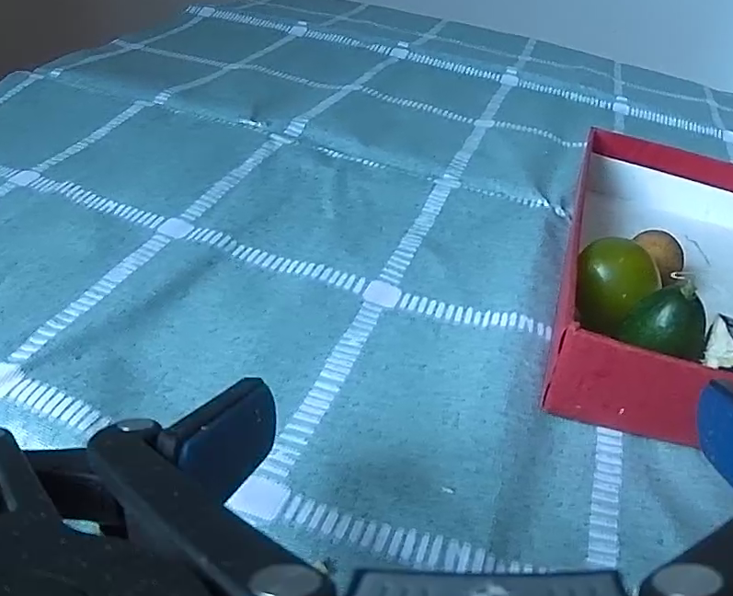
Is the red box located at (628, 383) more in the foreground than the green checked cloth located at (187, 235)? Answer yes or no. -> yes
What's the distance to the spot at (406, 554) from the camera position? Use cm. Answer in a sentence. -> The camera sees the spot at (406, 554) at a depth of 15.8 cm.
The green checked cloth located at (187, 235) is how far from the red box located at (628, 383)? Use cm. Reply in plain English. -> Straight-line distance, the red box located at (628, 383) to the green checked cloth located at (187, 235): 17.3 cm.
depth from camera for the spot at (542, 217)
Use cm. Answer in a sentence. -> The distance between the lens and the spot at (542, 217) is 31.2 cm.
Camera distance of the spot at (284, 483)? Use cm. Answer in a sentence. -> The range from the camera to the spot at (284, 483) is 17.3 cm.
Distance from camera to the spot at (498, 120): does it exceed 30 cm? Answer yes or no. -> yes
